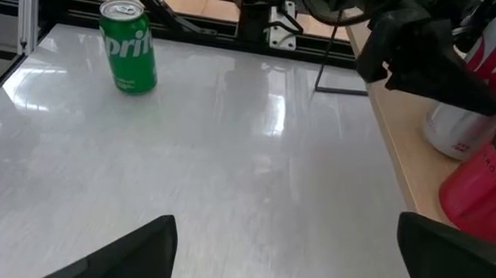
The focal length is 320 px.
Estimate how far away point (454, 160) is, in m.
0.297
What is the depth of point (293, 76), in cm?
59.9
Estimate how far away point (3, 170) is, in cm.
40.6
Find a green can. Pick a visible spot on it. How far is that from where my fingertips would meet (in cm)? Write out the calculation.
Where the fingertips would meet: pixel (289, 235), depth ≈ 10.9 cm
Green can: pixel (125, 30), depth ≈ 42.5 cm
Ahead = object depth − fingertip depth = 42.5 − 10.9 = 31.6 cm
Right of the fingertips ≈ -18.7 cm
Down from the fingertips ≈ -21.8 cm
Straight-line distance = √(ahead² + right² + down²) = √(31.6² + (-18.7)² + (-21.8)²) = 42.7 cm
